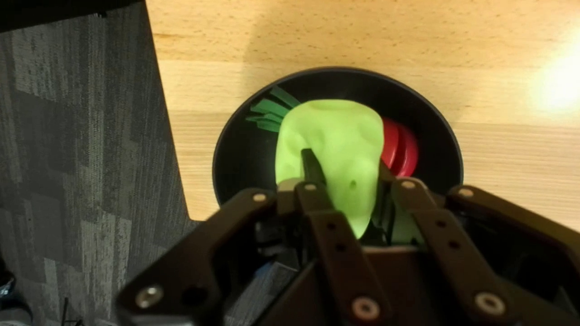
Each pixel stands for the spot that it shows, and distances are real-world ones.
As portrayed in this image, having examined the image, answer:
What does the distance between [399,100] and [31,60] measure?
1350 millimetres

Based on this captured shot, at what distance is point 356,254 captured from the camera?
8.3 cm

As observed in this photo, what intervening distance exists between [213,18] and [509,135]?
241 mm

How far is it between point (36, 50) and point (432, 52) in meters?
1.315

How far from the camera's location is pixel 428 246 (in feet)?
0.291

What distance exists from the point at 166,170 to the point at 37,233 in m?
0.804

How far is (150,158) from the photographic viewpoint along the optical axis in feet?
3.999

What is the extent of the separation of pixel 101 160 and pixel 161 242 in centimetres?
40.2

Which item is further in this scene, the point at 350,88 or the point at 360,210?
the point at 350,88

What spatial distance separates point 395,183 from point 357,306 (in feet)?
0.223

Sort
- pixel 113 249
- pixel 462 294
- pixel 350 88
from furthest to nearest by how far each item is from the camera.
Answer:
pixel 113 249 → pixel 350 88 → pixel 462 294

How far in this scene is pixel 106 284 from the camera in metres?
1.576

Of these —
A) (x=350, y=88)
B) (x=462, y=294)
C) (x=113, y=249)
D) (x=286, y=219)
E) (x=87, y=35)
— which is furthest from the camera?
(x=113, y=249)

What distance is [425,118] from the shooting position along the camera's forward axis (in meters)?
0.216

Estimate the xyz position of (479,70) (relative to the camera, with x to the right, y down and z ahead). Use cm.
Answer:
(13.7, -6.8, 24.2)

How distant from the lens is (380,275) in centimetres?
8.4

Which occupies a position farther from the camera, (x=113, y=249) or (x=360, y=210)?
(x=113, y=249)

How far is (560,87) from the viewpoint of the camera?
0.237 metres

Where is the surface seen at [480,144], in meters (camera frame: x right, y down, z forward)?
(0.151, -0.016, 0.265)

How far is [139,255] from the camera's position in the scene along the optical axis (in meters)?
1.450

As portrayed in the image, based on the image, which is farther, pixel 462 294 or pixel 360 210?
pixel 360 210

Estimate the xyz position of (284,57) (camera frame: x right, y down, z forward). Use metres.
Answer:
(-0.005, -0.079, 0.246)

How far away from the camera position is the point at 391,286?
0.081m
